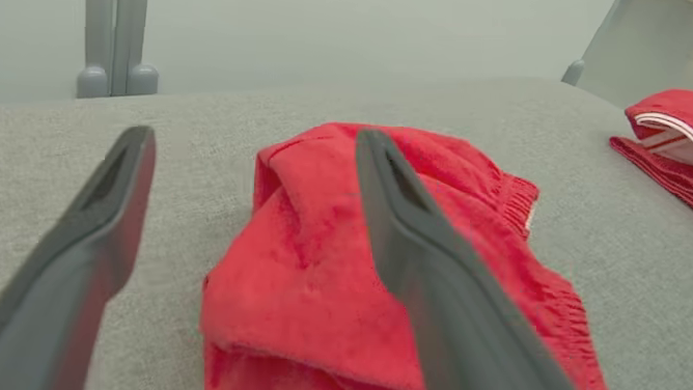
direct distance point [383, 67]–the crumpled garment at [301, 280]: 73.6 cm.
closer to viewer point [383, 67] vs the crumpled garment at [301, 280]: The crumpled garment at [301, 280].
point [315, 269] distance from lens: 18.4 cm.
